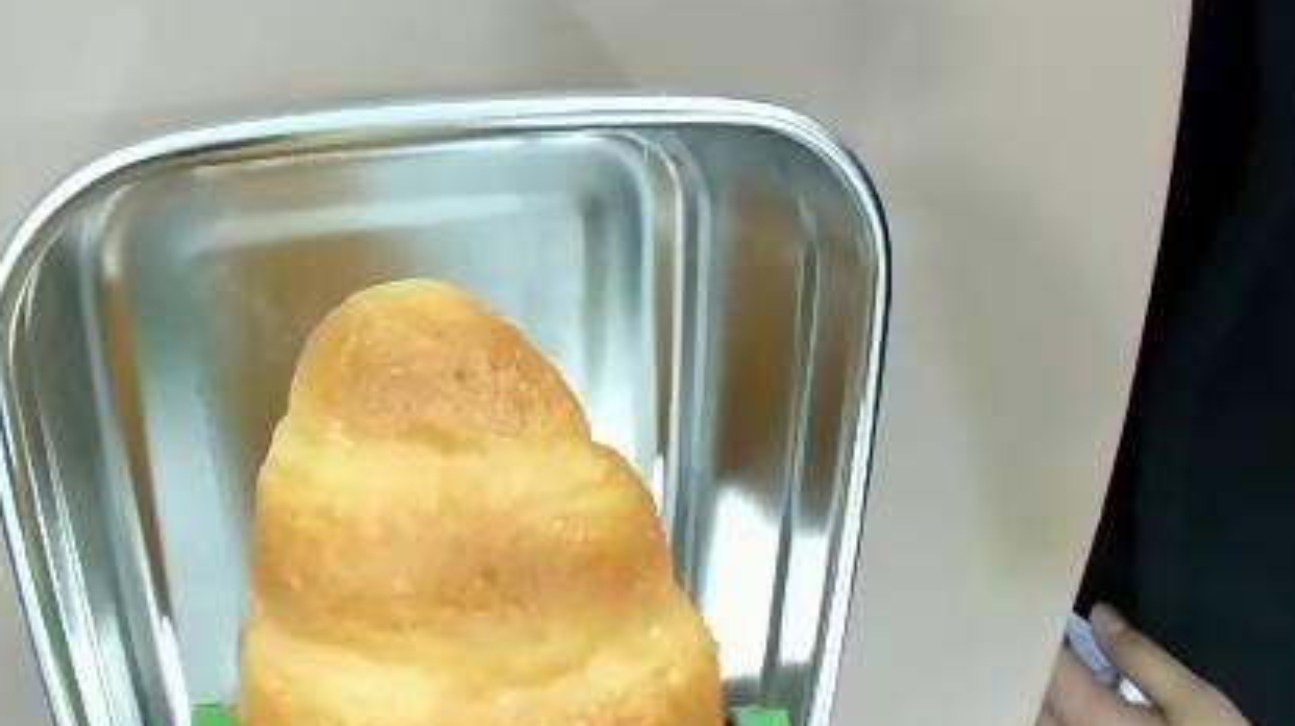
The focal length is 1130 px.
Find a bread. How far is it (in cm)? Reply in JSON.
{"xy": [477, 668], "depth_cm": 11.0}
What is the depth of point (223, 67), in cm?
17.5
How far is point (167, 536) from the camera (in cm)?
20.4
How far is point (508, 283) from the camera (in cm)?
20.5
